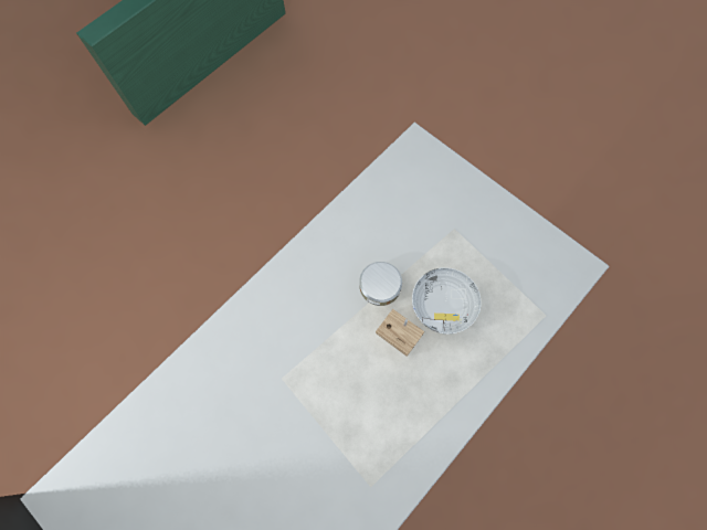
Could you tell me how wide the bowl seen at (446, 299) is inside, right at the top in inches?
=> approximately 5.1 inches
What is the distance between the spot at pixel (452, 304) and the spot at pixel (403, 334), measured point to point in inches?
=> approximately 4.8 inches
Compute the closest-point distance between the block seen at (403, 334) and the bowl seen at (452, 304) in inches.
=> approximately 0.4 inches
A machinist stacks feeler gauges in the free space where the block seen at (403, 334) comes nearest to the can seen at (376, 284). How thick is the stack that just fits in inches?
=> approximately 0.6 inches
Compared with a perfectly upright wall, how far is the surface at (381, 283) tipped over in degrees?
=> approximately 90°
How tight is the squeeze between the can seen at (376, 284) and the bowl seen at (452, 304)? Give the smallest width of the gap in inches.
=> approximately 0.9 inches
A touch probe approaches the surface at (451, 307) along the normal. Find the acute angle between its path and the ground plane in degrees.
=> approximately 90°
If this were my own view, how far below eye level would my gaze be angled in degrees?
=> approximately 70°
